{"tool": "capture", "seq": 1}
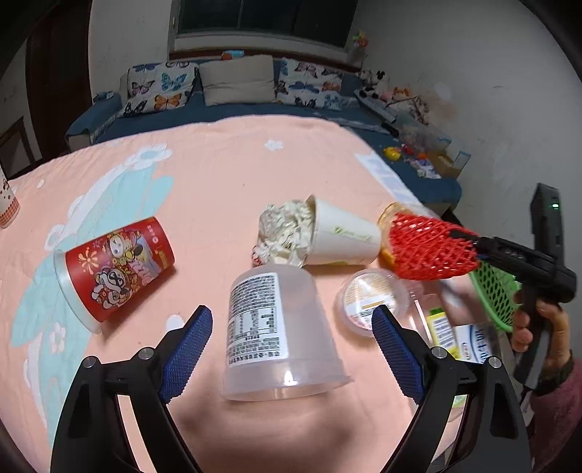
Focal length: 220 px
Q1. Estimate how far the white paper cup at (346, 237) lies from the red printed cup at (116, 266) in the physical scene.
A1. 21.6 cm

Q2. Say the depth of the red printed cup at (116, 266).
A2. 14.8 cm

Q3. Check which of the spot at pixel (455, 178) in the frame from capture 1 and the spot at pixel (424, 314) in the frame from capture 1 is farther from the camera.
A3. the spot at pixel (455, 178) in the frame from capture 1

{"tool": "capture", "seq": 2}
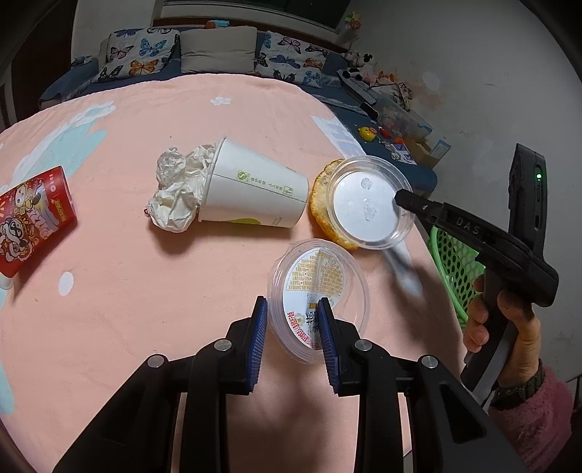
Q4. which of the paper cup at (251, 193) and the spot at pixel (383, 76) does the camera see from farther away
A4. the spot at pixel (383, 76)

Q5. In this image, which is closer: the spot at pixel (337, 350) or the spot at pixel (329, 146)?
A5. the spot at pixel (337, 350)

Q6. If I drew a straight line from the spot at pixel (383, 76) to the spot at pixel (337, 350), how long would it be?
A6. 224.9 cm

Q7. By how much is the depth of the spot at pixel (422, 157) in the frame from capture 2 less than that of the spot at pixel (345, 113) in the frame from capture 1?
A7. 40.2 cm

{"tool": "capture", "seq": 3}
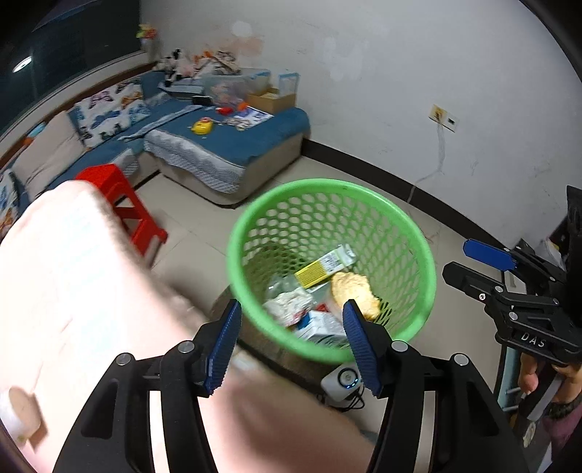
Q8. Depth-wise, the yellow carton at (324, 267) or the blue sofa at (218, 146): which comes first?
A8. the yellow carton

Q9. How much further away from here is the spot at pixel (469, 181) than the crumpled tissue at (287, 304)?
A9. 62.3 cm

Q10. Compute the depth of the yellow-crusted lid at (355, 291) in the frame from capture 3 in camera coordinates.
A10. 37.7 cm

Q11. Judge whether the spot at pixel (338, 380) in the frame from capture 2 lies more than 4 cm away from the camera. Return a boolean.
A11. true

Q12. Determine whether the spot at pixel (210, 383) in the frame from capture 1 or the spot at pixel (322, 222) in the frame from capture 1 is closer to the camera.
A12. the spot at pixel (210, 383) in the frame from capture 1

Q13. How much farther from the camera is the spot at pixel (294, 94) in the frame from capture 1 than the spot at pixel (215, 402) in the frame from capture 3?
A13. 141.0 cm

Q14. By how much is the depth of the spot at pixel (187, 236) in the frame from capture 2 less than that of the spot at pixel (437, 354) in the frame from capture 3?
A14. 57.1 cm

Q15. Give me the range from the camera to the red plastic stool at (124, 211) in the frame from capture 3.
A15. 87.8 cm

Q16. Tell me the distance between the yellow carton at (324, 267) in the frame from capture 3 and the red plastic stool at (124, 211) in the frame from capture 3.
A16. 103.1 cm

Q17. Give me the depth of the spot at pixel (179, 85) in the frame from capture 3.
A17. 132.7 cm

